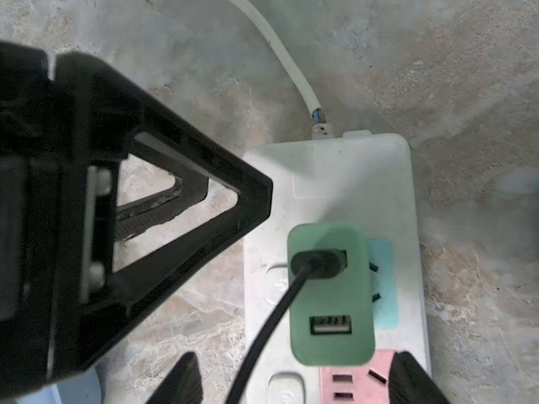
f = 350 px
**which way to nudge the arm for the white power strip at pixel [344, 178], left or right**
My answer: right.

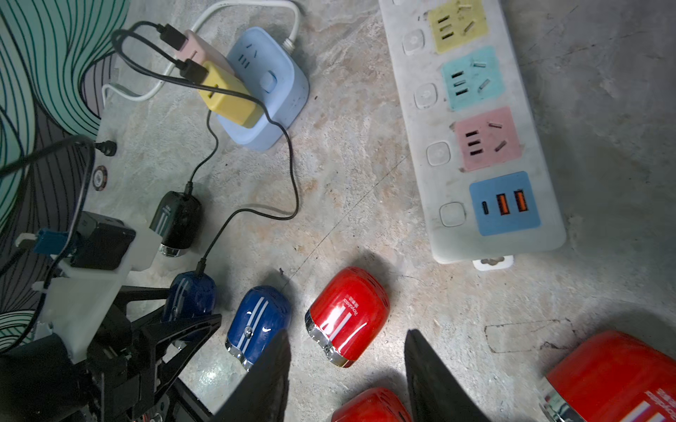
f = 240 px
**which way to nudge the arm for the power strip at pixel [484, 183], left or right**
My answer: right.

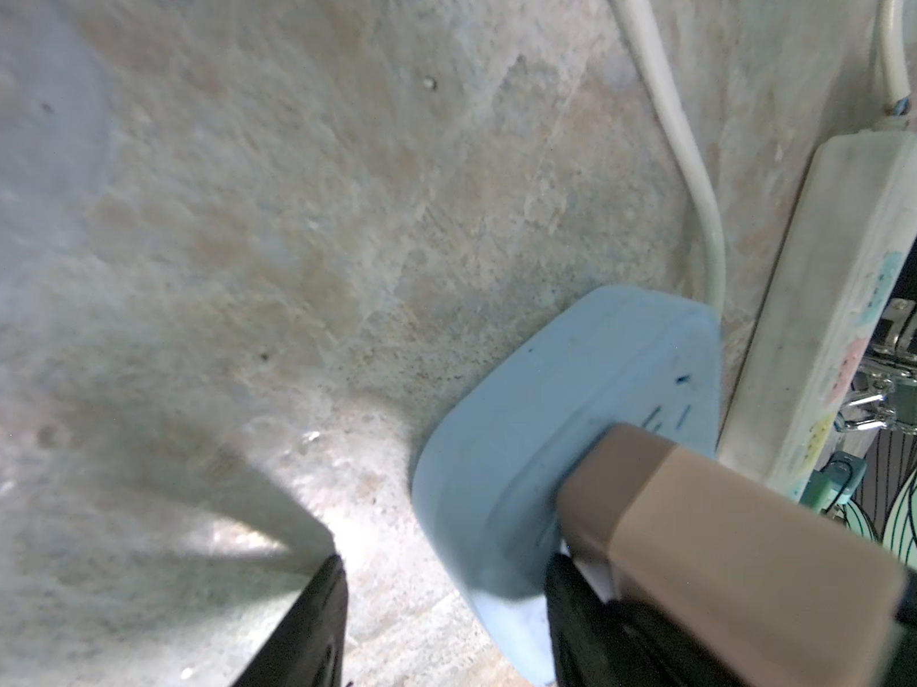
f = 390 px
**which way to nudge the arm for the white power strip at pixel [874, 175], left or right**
My answer: right.

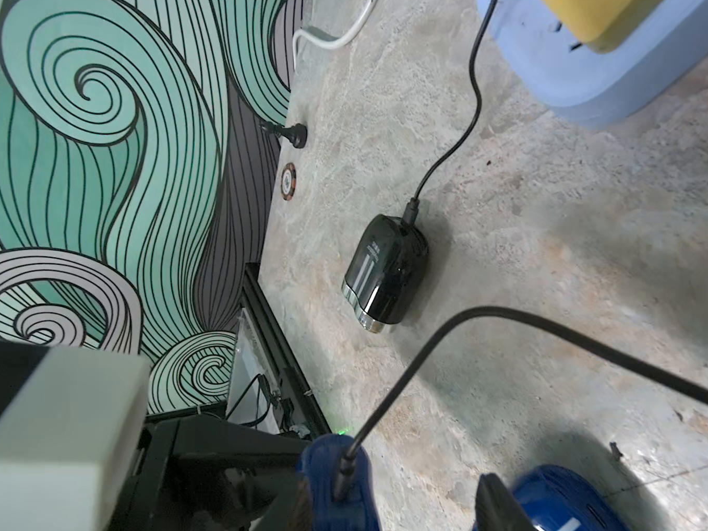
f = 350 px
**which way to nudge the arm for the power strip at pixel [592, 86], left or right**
My answer: right.

